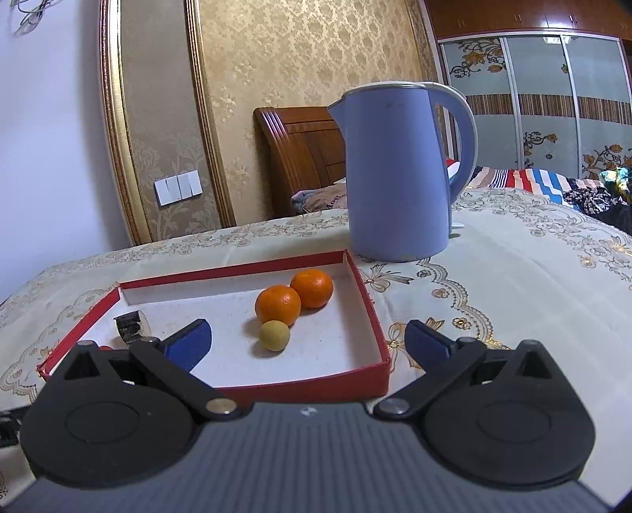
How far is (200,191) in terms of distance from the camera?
1.053m

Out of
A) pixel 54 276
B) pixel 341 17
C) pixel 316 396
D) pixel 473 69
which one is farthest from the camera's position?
pixel 473 69

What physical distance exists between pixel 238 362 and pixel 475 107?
3758 mm

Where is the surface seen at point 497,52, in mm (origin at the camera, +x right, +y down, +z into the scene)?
(2193, -2281, 2281)

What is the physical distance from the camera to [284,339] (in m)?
0.239

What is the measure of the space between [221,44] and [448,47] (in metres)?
3.124

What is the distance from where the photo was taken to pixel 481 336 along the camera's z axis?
21.3 cm

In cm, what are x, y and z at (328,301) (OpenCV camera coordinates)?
(2.3, 5.5, 30.9)

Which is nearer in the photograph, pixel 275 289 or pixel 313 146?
pixel 275 289

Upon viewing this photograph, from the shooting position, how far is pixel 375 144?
34.8cm

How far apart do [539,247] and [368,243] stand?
0.259 meters

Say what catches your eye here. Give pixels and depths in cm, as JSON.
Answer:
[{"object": "small yellow-green fruit", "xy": [275, 336], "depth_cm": 23.7}, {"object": "red tray", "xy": [308, 389], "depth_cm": 17.2}, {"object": "blue electric kettle", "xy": [399, 170], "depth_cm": 34.7}]

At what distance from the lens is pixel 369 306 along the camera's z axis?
242 millimetres

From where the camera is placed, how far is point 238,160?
119.5 centimetres

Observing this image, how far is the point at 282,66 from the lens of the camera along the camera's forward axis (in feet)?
4.188

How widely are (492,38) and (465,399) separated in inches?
154.43

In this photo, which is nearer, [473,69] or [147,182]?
[147,182]

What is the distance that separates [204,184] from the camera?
3.503 ft
